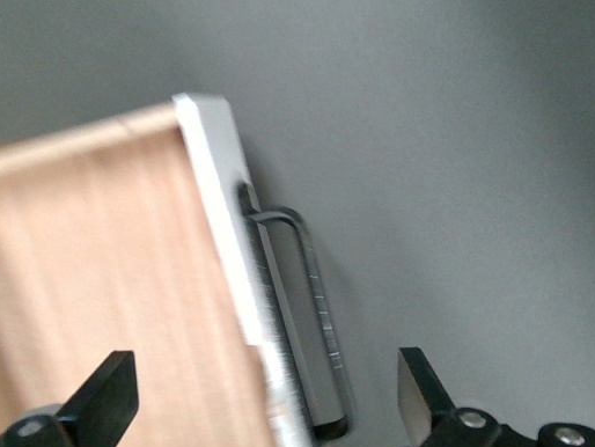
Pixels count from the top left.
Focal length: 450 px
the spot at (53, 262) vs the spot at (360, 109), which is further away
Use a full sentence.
Measured from the camera, the farther of the spot at (53, 262) and the spot at (360, 109) is the spot at (360, 109).
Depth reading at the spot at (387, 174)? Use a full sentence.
Seen from the camera, the spot at (387, 174) lies at a depth of 39.7 cm.
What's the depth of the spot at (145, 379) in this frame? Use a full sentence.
The spot at (145, 379) lies at roughly 35.1 cm from the camera.
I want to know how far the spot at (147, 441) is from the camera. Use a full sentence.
The range from the camera to the spot at (147, 441) is 36.5 cm.
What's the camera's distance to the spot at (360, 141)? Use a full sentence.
The distance from the camera to the spot at (360, 141) comes out to 39.3 cm.
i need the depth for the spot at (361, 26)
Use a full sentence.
As far as I can tell, the spot at (361, 26) is 36.8 cm from the camera.
